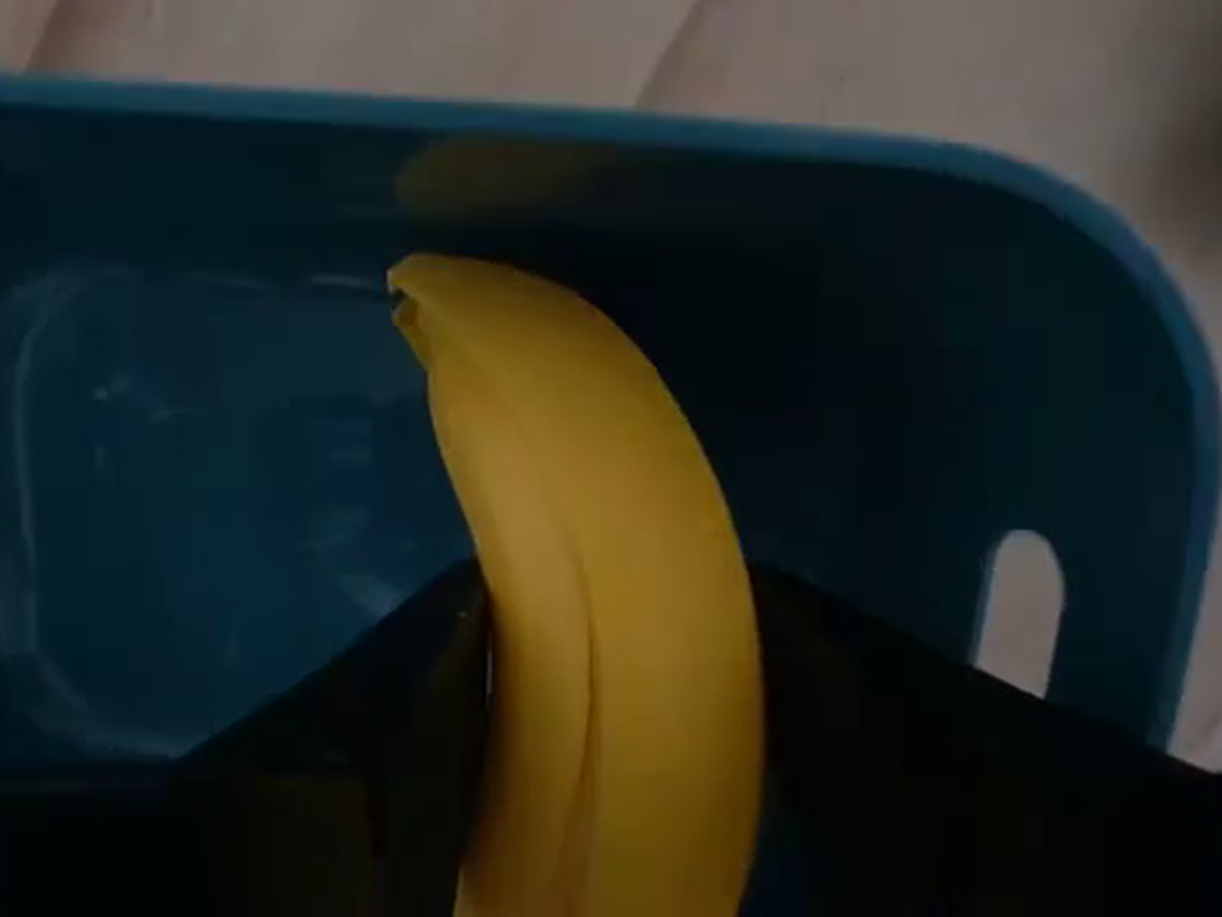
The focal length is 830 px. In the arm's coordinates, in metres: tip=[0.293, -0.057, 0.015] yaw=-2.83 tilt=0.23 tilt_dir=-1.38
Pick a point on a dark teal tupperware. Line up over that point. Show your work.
Dark teal tupperware: at (1095, 383)
Spot straight below the gripper: (616, 610)
Gap right in the picture ≈ 0.040 m
Gap up in the picture ≈ 0.031 m
Picture right, in the arm's axes = (cos(yaw), sin(yaw)) = (cos(-2.83), sin(-2.83)) = (-0.952, -0.307)
Picture up, in the arm's axes = (-sin(yaw), cos(yaw)) = (0.307, -0.952)
Move = gap right × picture right + gap up × picture up = 0.040 × (-0.952, -0.307) + 0.031 × (0.307, -0.952) = (-0.029, -0.042) m
Target = tip + move = (0.293, -0.057) + (-0.029, -0.042) = (0.264, -0.099) m
Distance to move = √((-0.029)² + (-0.042)²) = 0.051 m
Lined up to begin with (within 0.02 m)? 0.051 ≥ 0.02, so no
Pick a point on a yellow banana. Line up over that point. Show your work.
Yellow banana: at (586, 587)
Spot straight below the gripper: (616, 610)
Gap right in the picture ≈ -0.005 m
Gap up in the picture ≈ 0.009 m
Picture right, in the arm's axes = (cos(yaw), sin(yaw)) = (cos(-2.83), sin(-2.83)) = (-0.952, -0.307)
Picture up, in the arm's axes = (-sin(yaw), cos(yaw)) = (0.307, -0.952)
Move = gap right × picture right + gap up × picture up = -0.005 × (-0.952, -0.307) + 0.009 × (0.307, -0.952) = (0.008, -0.007) m
Target = tip + move = (0.293, -0.057) + (0.008, -0.007) = (0.301, -0.064) m
Distance to move = √(0.008² + (-0.007)²) = 0.011 m
Lined up to begin with (within 0.02 m)? 0.011 < 0.02, so yes
